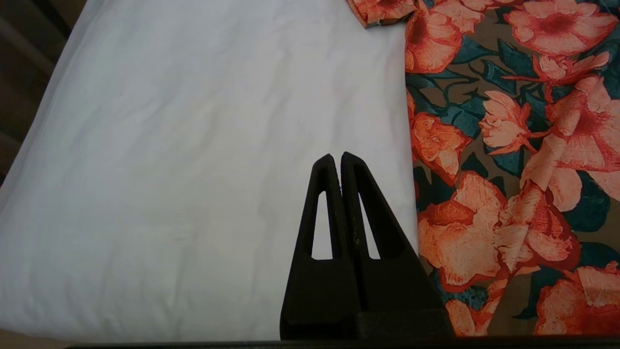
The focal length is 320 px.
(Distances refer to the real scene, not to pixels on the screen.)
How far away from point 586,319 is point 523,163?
0.129 m

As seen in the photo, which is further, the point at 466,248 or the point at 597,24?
the point at 597,24

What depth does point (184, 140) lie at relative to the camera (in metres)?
0.320

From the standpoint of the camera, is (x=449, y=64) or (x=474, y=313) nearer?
(x=474, y=313)

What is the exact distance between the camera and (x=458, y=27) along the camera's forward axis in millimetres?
378

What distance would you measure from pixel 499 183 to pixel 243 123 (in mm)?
246

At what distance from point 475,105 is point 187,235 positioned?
302 mm

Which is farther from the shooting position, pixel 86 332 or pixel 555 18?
pixel 555 18

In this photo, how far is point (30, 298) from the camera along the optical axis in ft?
0.884

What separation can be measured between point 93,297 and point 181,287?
7.8 centimetres

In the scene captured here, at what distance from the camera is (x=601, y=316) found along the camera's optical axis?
23.4 cm

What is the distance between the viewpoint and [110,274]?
27.2cm

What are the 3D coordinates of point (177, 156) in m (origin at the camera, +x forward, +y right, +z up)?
(0.313, -0.135, 0.020)

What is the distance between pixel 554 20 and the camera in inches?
14.95

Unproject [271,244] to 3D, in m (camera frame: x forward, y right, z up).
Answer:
(0.270, -0.036, -0.058)

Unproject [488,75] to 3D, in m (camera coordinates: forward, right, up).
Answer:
(0.333, 0.187, 0.107)

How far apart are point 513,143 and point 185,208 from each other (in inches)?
12.20

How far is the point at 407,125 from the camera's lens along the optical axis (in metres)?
0.307

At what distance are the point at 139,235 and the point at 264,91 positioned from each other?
18.8cm

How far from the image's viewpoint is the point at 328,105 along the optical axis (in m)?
0.326

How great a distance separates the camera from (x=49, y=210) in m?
0.297
